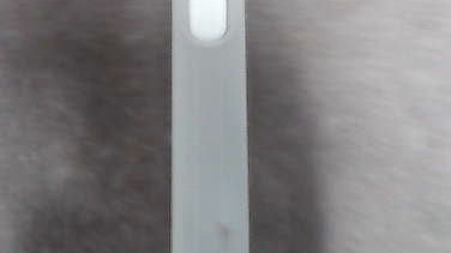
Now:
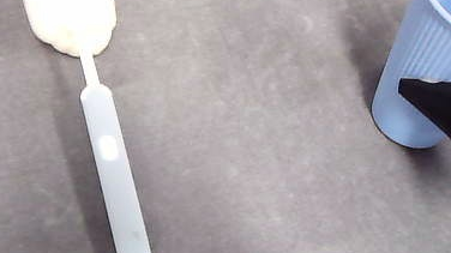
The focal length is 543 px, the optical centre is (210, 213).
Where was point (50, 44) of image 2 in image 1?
out of view
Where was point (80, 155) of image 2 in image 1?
[147, 47]
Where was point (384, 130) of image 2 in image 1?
out of view
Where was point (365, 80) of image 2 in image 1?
out of view
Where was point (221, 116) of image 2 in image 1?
[417, 22]
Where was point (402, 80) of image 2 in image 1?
out of view
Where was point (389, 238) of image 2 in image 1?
out of view
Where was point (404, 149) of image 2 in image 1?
out of view
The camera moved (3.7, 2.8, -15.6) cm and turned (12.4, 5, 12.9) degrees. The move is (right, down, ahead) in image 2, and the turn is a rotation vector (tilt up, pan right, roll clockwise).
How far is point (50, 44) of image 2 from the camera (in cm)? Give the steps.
Match in image 1: out of view, so can't triangulate
Depth ≈ 35.4 cm
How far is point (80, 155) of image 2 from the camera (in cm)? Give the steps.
Match in image 1: (147, 47)
Lens distortion: small
Corrected for the turn = (147, 47) rotated by (-12.4, -5, -12.9) degrees = (80, 190)
Parallax in y = 190 − 155 = 35 px
Pixels from centre = 190 − 213 = -23 px
Depth = (focal length × move down − pixels from centre × move ahead) / parallax = (543 × 2.8 − (-23) × (-15.6)) / 35 = (1520.4 − 358.8) / 35 = 1161.6 / 35 = 33.2 cm
